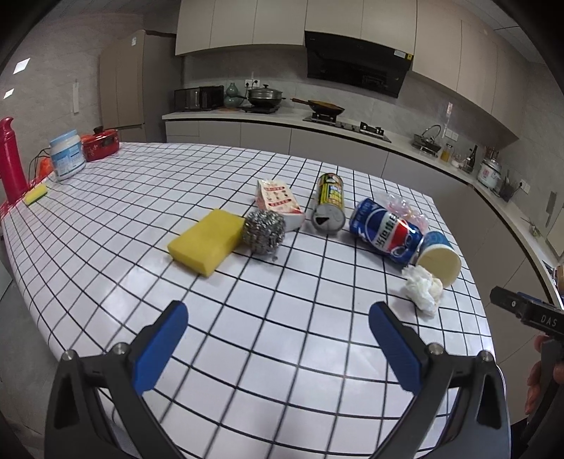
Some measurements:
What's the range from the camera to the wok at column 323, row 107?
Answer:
Somewhere near 1.54m.
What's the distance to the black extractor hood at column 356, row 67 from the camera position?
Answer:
Maybe 1.34m.
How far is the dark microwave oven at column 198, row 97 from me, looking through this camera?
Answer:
Around 1.68m.
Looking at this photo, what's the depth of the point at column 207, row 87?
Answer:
The depth is 1.64m.
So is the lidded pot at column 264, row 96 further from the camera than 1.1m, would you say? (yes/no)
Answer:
yes
